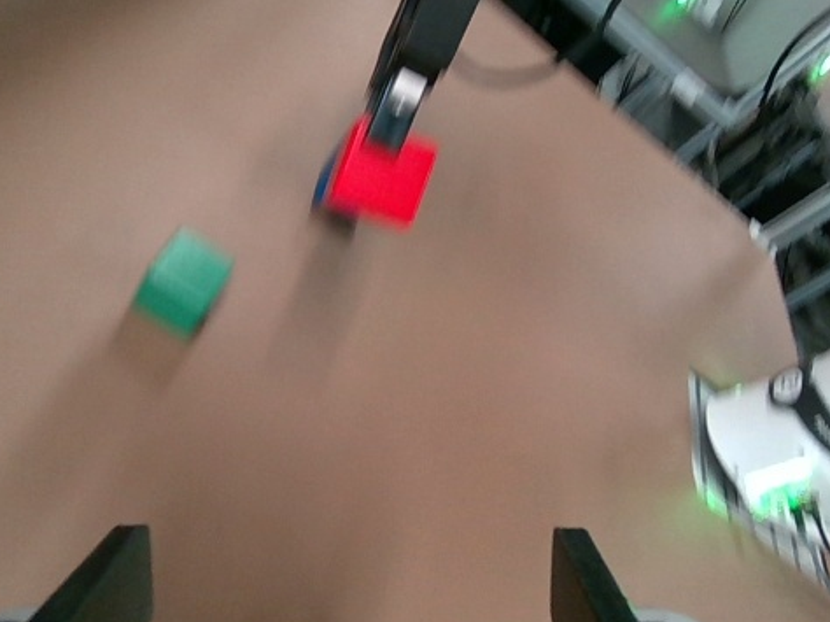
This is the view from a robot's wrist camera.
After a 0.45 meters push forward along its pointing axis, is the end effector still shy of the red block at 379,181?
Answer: No
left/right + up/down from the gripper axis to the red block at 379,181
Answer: Left: 0.004 meters; up: 0.109 meters
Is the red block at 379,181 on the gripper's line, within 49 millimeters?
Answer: No
